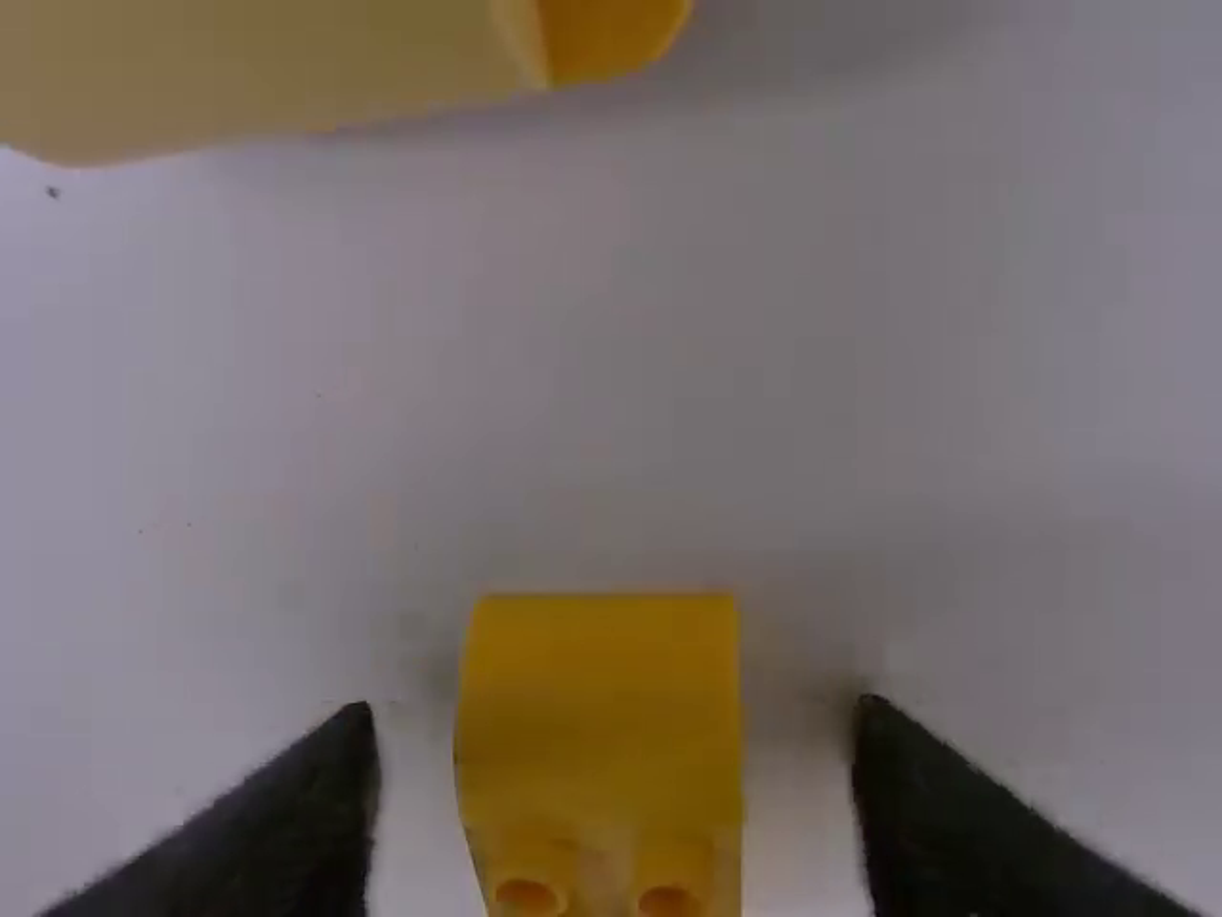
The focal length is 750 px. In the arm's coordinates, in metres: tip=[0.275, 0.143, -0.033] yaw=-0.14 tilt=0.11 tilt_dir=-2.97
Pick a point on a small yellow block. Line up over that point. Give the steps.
Small yellow block: at (596, 709)
Going straight down, the gripper lands at: (618, 742)
Gap right in the picture ≈ -0.001 m
Gap up in the picture ≈ 0.016 m
Picture right, in the arm's axes = (cos(yaw), sin(yaw)) = (cos(-0.14), sin(-0.14)) = (0.990, -0.140)
Picture up, in the arm's axes = (-sin(yaw), cos(yaw)) = (0.140, 0.990)
Move = gap right × picture right + gap up × picture up = -0.001 × (0.990, -0.140) + 0.016 × (0.140, 0.990) = (0.001, 0.016) m
New position = tip + move = (0.275, 0.143) + (0.001, 0.016) = (0.276, 0.159) m
Distance to move = √(0.001² + 0.016²) = 0.016 m
Lined up before moving (within 0.02 m)? 0.016 < 0.02, so yes
